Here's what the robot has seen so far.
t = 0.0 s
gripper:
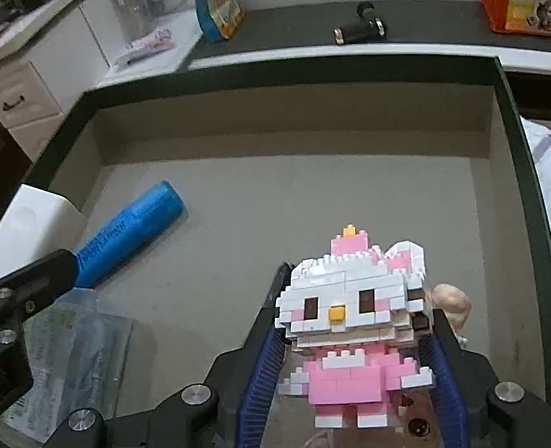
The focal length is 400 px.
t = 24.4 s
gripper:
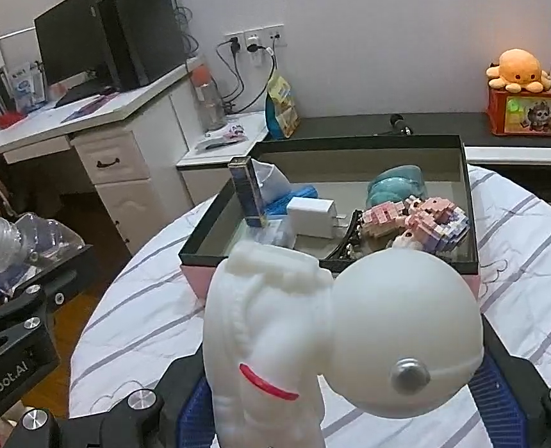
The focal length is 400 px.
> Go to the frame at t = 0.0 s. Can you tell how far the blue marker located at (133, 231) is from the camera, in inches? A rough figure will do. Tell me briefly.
I'd say 9 inches.
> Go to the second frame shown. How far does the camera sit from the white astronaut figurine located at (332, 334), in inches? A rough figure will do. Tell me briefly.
Estimated at 3 inches.
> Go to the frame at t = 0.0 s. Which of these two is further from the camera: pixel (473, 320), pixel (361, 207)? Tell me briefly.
Pixel (361, 207) sits farther back.
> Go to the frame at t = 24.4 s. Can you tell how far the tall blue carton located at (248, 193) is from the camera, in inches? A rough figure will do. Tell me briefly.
About 15 inches.
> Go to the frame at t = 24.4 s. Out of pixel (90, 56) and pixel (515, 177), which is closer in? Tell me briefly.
Closer: pixel (515, 177)
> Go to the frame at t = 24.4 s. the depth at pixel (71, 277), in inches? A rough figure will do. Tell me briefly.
Close to 6 inches.
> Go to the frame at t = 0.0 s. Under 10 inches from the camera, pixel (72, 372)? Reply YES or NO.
YES.
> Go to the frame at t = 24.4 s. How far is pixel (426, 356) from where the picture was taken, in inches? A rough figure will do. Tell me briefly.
Depth: 3 inches.
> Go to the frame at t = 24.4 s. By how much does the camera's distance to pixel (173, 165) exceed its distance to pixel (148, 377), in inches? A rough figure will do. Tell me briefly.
Pixel (173, 165) is farther by 41 inches.
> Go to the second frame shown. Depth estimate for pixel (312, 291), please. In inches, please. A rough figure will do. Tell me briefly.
Somewhere near 3 inches.
